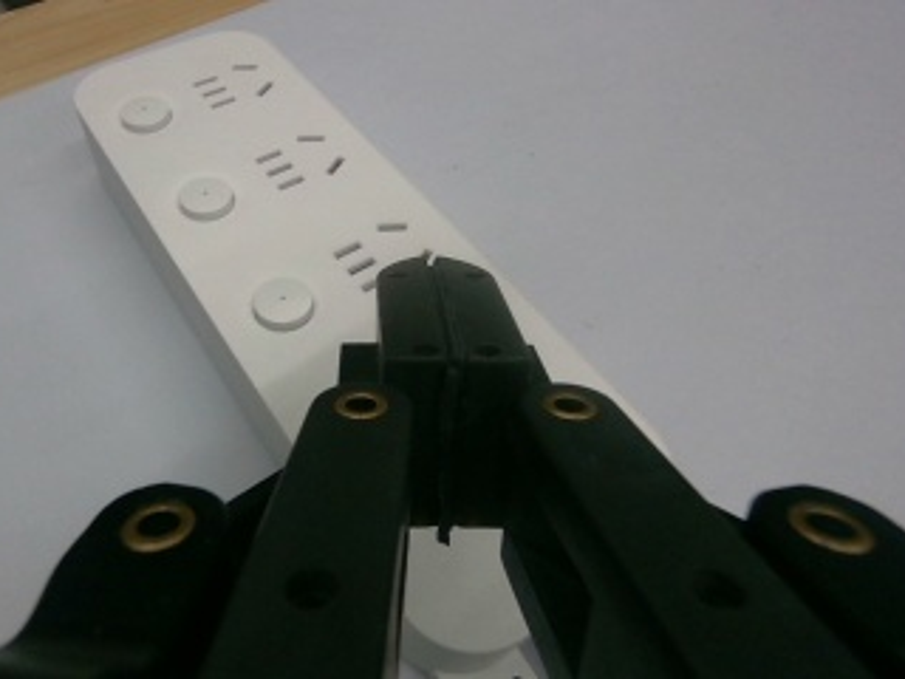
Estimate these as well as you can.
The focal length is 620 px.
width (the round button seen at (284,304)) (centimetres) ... 1.4
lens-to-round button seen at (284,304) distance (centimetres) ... 14.4
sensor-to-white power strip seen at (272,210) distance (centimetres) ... 16.4
